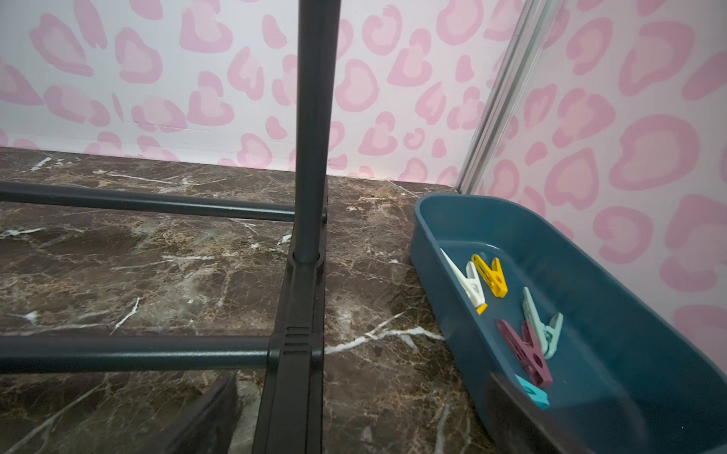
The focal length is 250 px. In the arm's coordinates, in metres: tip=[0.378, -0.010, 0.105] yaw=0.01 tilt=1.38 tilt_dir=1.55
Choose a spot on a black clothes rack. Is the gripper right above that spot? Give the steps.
Black clothes rack: at (299, 354)
Going straight down, the gripper lands at: (341, 453)
Error right in the picture ≈ -0.032 m
Error up in the picture ≈ 0.037 m
Picture right, in the arm's axes = (cos(yaw), sin(yaw)) = (cos(0.01), sin(0.01)) = (1.000, 0.010)
Picture up, in the arm's axes = (-sin(yaw), cos(yaw)) = (-0.010, 1.000)
Move = error right × picture right + error up × picture up = -0.032 × (1.000, 0.010) + 0.037 × (-0.010, 1.000) = (-0.032, 0.037) m
Target = tip + move = (0.378, -0.010) + (-0.032, 0.037) = (0.346, 0.027) m
Length of the move = √((-0.032)² + 0.037²) = 0.049 m
Lined up (within 0.02 m)? 0.049 ≥ 0.02, so no
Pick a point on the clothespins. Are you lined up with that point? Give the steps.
Clothespins: at (525, 354)
Going straight down, the gripper lands at: (341, 453)
Error right in the picture ≈ 0.154 m
Error up in the picture ≈ 0.067 m
Picture right, in the arm's axes = (cos(yaw), sin(yaw)) = (cos(0.01), sin(0.01)) = (1.000, 0.010)
Picture up, in the arm's axes = (-sin(yaw), cos(yaw)) = (-0.010, 1.000)
Move = error right × picture right + error up × picture up = 0.154 × (1.000, 0.010) + 0.067 × (-0.010, 1.000) = (0.153, 0.069) m
Target = tip + move = (0.378, -0.010) + (0.153, 0.069) = (0.531, 0.059) m
Length of the move = √(0.153² + 0.069²) = 0.168 m
Lined up (within 0.02 m)? 0.168 ≥ 0.02, so no
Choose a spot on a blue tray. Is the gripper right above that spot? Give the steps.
Blue tray: at (629, 354)
Going straight down, the gripper lands at: (341, 453)
Error right in the picture ≈ 0.236 m
Error up in the picture ≈ 0.065 m
Picture right, in the arm's axes = (cos(yaw), sin(yaw)) = (cos(0.01), sin(0.01)) = (1.000, 0.010)
Picture up, in the arm's axes = (-sin(yaw), cos(yaw)) = (-0.010, 1.000)
Move = error right × picture right + error up × picture up = 0.236 × (1.000, 0.010) + 0.065 × (-0.010, 1.000) = (0.235, 0.067) m
Target = tip + move = (0.378, -0.010) + (0.235, 0.067) = (0.613, 0.057) m
Length of the move = √(0.235² + 0.067²) = 0.244 m
Lined up (within 0.02 m)? 0.244 ≥ 0.02, so no
